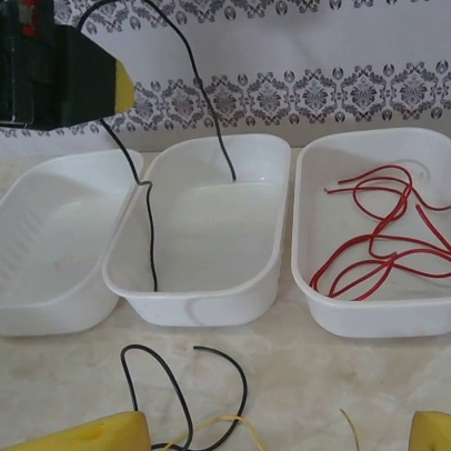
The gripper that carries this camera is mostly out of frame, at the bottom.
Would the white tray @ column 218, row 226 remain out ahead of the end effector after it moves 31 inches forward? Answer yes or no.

no

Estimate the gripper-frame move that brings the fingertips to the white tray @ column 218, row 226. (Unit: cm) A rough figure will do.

left: 7, then down: 10, then forward: 41

